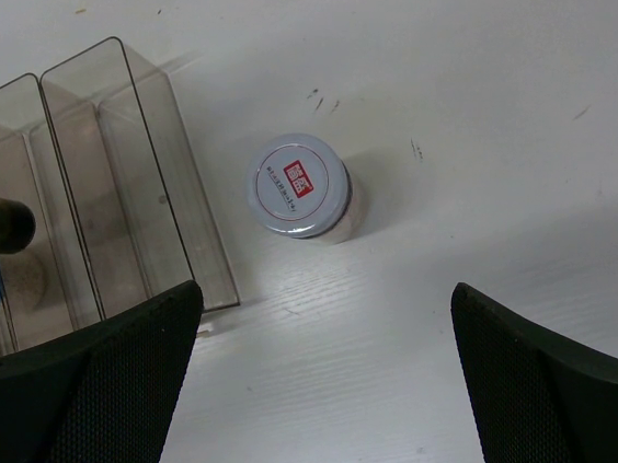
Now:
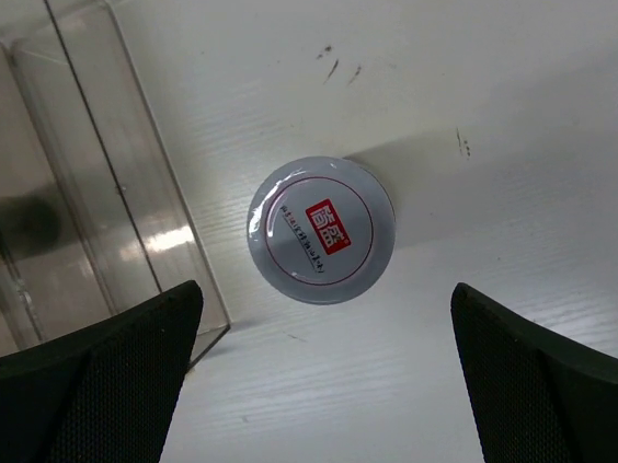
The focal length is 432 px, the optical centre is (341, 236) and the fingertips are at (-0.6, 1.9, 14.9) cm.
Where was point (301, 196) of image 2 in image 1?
[281, 159]
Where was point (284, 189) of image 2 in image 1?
[269, 156]
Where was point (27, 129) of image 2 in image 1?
[102, 158]
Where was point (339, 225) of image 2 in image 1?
[306, 177]
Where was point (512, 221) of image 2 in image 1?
[460, 206]
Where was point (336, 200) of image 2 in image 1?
[304, 161]
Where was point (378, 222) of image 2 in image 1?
[333, 177]
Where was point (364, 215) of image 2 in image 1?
[323, 170]
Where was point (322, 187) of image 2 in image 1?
[295, 152]
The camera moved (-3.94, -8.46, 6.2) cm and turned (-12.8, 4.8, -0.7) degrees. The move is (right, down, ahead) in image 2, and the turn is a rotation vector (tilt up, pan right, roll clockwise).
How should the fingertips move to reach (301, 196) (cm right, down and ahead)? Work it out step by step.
Match in image 1: (281, 159)
Lens distortion: small
Without the rotation = (281, 159) rotated by (12.8, -4.8, 0.7) degrees = (240, 50)
Disparity in y = 50 - 196 = -146 px
Pixels from centre = 50 - 236 = -186 px
Depth = (focal length · move down - pixels from centre · move ahead) / disparity = (432 · (-8.46) - (-186) · 6.2) / (-146) = (-3654.72 - (-1153.2)) / (-146) = -2501.52 / (-146) = 17.1 cm
Right of the camera = (x - centre x) · depth / focal length = (301 - 341) · 17.1 / 432 = -1.6 cm
Down from the camera = (y - centre y) · depth / focal length = (196 - 236) · 17.1 / 432 = -1.6 cm
Offset = (right, down, depth) - fingertips = (-1.6, -1.6, 17.1) - (-0.6, 1.9, 14.9) = (-1.0, -3.5, 2.2) cm
Would the fingertips close on that exact spot? no
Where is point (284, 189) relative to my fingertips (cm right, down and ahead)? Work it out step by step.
Match in image 1: (269, 156)
Lens distortion: small
Without the rotation = (269, 156) rotated by (12.8, -4.8, 0.7) degrees = (226, 46)
Disparity in y = 46 - 189 = -143 px
Pixels from centre = 46 - 236 = -190 px
Depth = (focal length · move down - pixels from centre · move ahead) / disparity = (432 · (-8.46) - (-190) · 6.2) / (-143) = (-3654.72 - (-1178)) / (-143) = -2476.72 / (-143) = 17.3 cm
Right of the camera = (x - centre x) · depth / focal length = (284 - 341) · 17.3 / 432 = -2.3 cm
Down from the camera = (y - centre y) · depth / focal length = (189 - 236) · 17.3 / 432 = -1.9 cm
Offset = (right, down, depth) - fingertips = (-2.3, -1.9, 17.3) - (-0.6, 1.9, 14.9) = (-1.7, -3.8, 2.4) cm
Would the fingertips close on that exact spot? no
